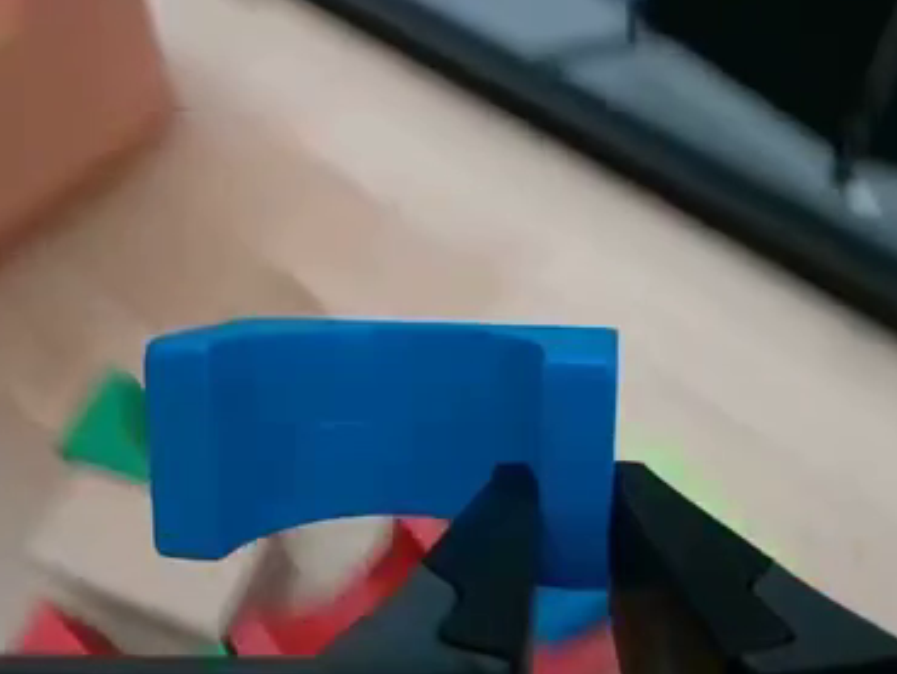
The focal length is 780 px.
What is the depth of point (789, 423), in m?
0.248
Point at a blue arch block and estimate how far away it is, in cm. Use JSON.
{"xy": [374, 444], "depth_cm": 11.7}
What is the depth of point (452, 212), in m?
0.301
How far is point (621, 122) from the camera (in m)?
0.297
